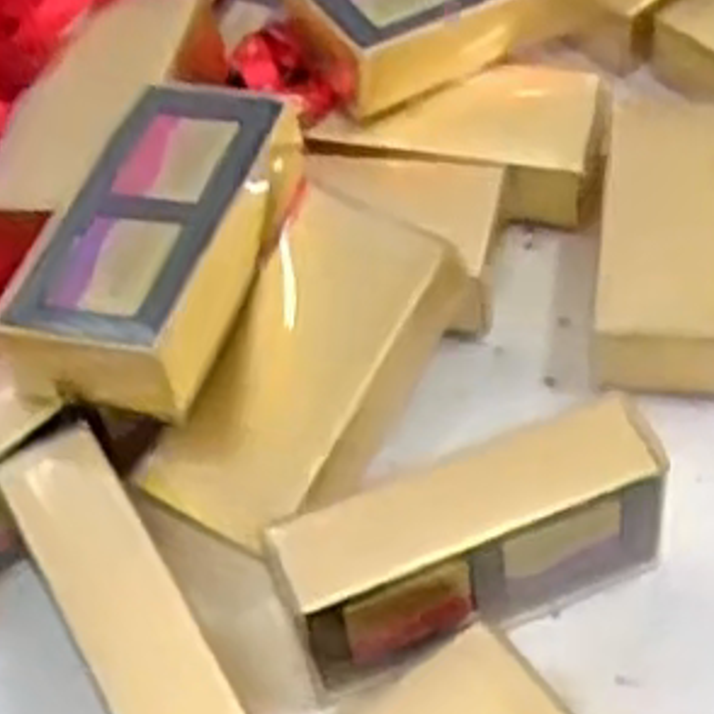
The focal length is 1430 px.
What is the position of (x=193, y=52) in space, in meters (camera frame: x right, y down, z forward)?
(-0.061, -0.114, 0.534)

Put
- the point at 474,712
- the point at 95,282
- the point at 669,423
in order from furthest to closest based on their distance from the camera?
the point at 669,423, the point at 95,282, the point at 474,712

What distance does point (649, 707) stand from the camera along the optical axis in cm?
42.0

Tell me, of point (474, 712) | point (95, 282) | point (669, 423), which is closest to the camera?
point (474, 712)

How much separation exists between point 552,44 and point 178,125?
182 millimetres

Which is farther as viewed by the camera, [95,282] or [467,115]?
[467,115]

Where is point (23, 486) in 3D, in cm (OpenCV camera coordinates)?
(-10.0, 3.9, 43.3)

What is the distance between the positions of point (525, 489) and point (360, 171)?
171 mm

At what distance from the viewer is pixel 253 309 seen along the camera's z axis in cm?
47.8

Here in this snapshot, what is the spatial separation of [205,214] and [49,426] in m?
0.081

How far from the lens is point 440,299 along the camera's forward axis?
1.668 ft

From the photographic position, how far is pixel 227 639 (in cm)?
46.0

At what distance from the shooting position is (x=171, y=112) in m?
0.482

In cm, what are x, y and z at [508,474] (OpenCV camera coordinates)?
(4.4, 3.4, 41.6)

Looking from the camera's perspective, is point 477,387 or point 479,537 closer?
point 479,537

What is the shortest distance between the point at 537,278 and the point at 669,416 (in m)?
0.087

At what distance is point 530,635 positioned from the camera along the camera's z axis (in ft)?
1.465

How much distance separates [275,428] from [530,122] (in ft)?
0.522

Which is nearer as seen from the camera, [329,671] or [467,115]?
[329,671]

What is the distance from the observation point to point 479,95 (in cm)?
53.8

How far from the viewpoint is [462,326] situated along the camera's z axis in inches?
20.19

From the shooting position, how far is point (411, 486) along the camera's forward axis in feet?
1.377

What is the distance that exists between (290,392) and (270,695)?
0.318 ft
